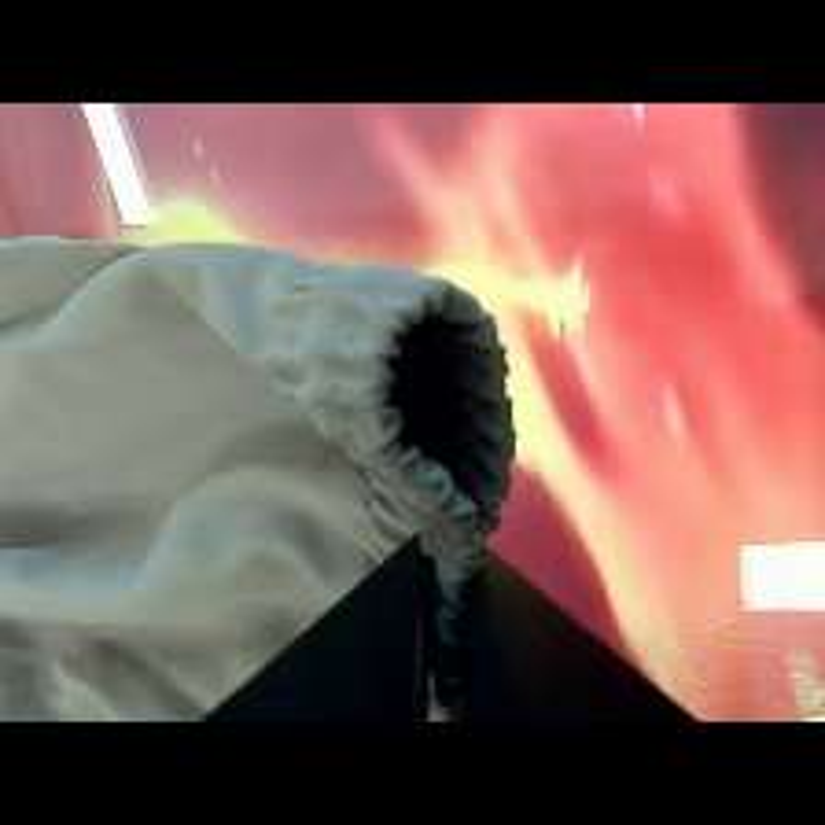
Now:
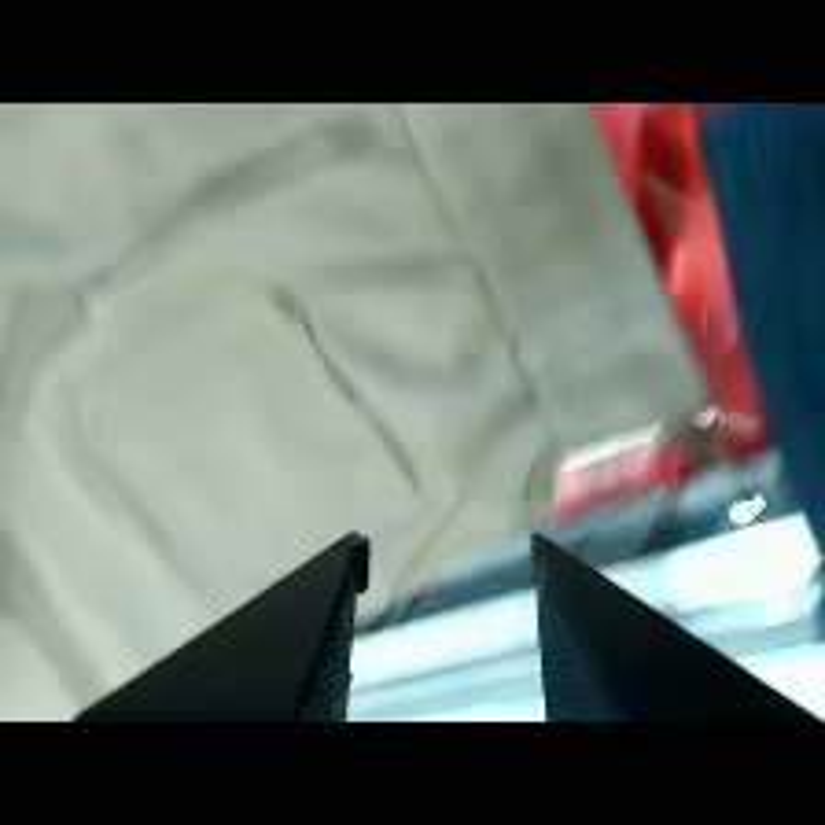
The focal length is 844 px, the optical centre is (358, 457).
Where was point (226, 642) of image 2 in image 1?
on the gripper
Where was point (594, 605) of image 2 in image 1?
on the gripper
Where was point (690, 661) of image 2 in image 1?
on the gripper
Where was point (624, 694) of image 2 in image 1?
on the gripper
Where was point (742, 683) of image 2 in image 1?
on the gripper
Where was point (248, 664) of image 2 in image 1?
on the gripper
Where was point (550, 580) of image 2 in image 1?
on the gripper
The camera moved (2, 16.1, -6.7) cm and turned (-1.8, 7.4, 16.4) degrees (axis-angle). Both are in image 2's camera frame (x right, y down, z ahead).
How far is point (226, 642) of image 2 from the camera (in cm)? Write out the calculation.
Same point in image 1: it moves with the camera, so can't triangulate
Estimated depth ~ 11.8 cm
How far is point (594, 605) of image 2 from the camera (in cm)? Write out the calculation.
Same point in image 1: it moves with the camera, so can't triangulate
Estimated depth ~ 13.1 cm
